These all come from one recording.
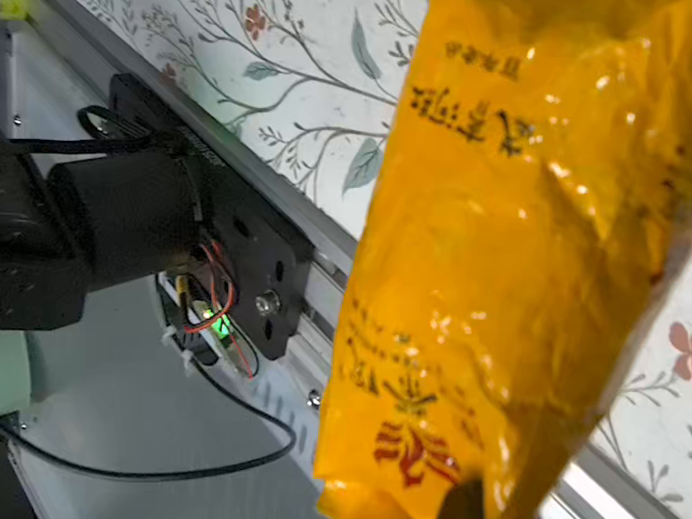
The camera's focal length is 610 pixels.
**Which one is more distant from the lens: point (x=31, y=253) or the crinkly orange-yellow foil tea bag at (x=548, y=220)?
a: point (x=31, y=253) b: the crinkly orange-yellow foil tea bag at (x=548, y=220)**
a

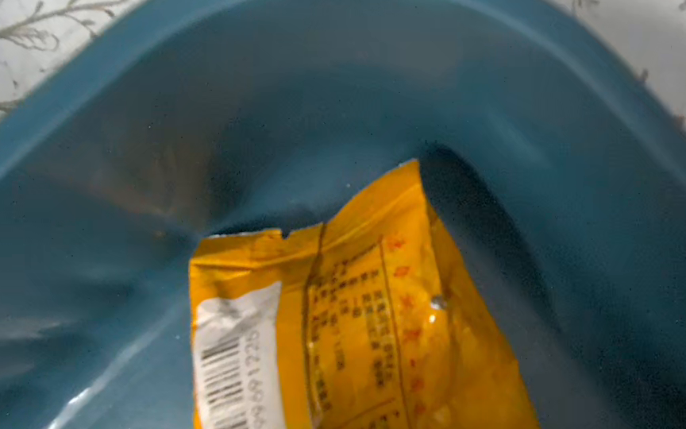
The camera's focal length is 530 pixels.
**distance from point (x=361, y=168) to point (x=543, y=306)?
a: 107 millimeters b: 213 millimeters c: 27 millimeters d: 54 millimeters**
d

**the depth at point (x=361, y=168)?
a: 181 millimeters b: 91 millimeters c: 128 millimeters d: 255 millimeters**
c

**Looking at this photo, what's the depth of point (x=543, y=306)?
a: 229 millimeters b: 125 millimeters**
b

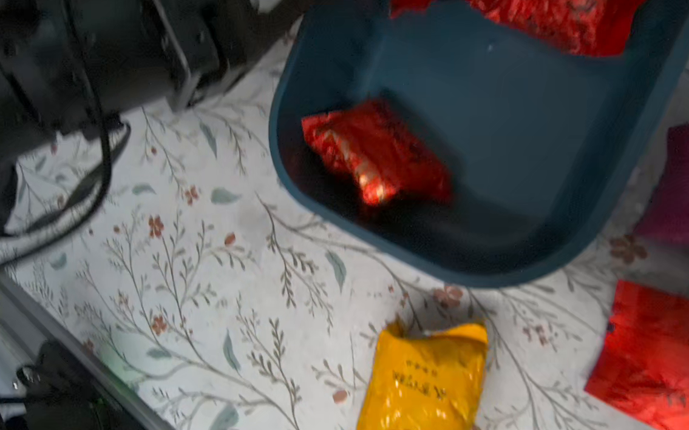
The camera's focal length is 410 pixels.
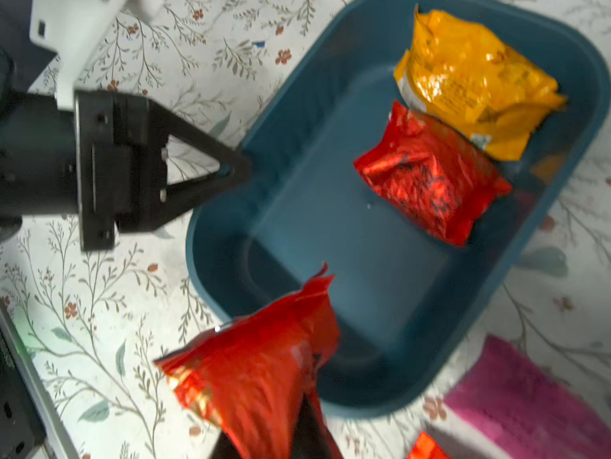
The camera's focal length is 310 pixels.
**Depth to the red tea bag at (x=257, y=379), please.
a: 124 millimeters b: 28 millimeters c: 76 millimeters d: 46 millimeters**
c

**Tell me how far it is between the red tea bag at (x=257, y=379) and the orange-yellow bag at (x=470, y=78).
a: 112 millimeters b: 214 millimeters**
b

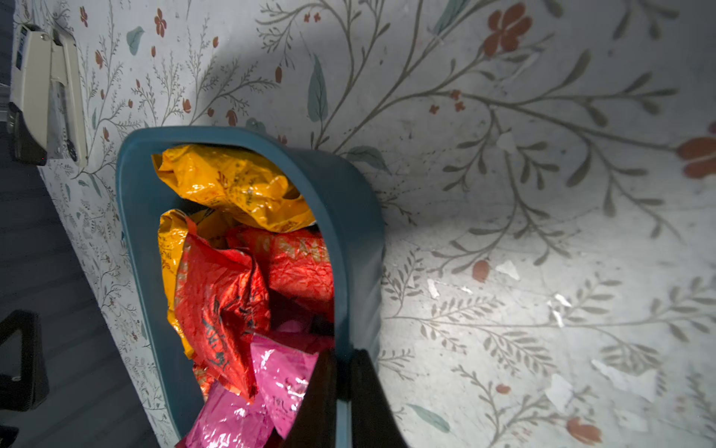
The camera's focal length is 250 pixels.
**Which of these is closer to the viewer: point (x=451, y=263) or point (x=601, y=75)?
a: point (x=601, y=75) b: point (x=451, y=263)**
a

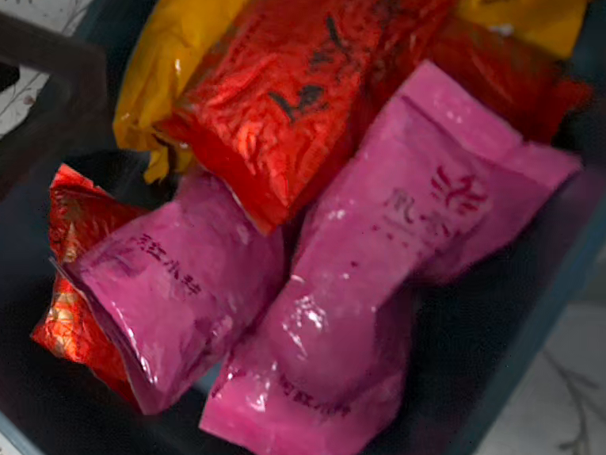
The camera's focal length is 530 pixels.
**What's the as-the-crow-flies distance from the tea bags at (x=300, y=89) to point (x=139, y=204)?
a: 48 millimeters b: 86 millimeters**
b

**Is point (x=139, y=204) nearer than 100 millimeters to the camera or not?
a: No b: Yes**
a

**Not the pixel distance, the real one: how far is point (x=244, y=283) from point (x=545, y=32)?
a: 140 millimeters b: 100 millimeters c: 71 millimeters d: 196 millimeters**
a

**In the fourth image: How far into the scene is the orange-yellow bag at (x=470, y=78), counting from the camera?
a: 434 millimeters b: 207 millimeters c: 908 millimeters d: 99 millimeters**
b

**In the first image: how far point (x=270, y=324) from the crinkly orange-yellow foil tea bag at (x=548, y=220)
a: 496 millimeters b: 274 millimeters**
b

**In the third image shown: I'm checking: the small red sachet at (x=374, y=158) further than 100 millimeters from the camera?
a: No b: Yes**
b

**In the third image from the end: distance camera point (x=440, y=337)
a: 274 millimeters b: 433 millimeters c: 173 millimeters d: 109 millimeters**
c

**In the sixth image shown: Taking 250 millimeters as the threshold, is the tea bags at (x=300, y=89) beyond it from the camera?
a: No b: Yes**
a

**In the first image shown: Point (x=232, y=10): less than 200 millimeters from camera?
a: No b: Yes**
a

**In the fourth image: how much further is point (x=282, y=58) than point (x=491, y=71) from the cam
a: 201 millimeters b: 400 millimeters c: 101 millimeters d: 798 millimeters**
c

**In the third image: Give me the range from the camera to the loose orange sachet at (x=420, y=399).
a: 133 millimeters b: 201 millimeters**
b

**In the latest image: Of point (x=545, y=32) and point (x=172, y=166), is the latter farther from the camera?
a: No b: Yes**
a

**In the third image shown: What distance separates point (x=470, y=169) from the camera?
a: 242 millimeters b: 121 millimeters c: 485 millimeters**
a

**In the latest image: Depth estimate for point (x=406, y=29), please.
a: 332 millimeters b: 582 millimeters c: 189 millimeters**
c

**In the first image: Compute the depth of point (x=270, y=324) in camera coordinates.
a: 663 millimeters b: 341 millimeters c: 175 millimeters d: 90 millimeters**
b

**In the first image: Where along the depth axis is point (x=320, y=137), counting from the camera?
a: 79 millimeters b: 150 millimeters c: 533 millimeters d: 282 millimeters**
d

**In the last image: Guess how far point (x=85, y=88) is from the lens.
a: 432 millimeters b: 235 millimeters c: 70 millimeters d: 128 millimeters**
d

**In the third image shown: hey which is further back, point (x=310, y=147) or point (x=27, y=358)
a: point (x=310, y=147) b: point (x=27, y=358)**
b

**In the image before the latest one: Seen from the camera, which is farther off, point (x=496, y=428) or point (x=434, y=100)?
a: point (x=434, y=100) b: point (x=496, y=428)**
b

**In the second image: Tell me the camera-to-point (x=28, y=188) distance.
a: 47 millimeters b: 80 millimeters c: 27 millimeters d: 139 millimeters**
b

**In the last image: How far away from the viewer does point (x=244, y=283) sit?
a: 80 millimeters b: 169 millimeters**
b

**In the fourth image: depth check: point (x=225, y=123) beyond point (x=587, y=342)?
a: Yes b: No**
a

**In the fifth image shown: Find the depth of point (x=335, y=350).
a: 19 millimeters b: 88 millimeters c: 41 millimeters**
b

